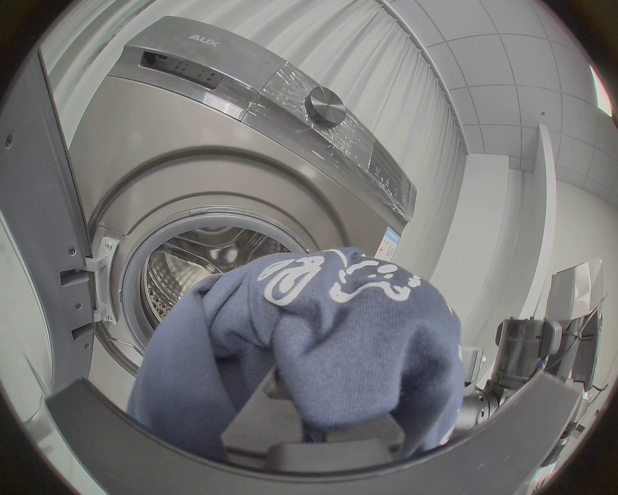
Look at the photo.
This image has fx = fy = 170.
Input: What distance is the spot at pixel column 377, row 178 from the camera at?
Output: 25.8cm.
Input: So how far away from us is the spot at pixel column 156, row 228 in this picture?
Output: 14.9cm.
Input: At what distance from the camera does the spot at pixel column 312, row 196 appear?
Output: 23.1cm.
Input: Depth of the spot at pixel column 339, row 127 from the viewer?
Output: 20.6cm.
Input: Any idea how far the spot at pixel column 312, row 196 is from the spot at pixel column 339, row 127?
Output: 11.0cm.
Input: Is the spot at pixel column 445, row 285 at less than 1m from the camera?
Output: Nope.
